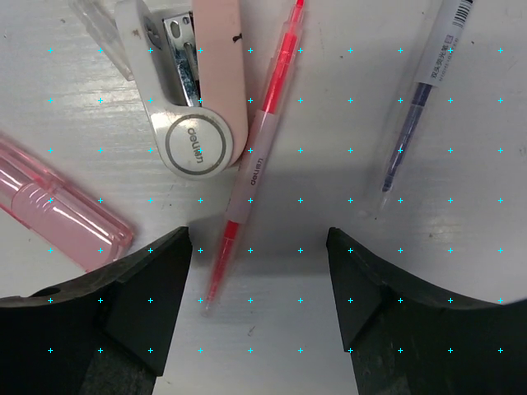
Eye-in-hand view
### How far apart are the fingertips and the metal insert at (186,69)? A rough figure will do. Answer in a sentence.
The straight-line distance between the gripper tips and the metal insert at (186,69) is 8cm.

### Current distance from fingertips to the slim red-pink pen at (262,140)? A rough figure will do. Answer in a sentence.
Right now, the slim red-pink pen at (262,140) is 4cm from the gripper tips.

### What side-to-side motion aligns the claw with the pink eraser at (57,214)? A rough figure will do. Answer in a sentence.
Compared with the fingertips, the pink eraser at (57,214) sits off to the side by 9cm left.

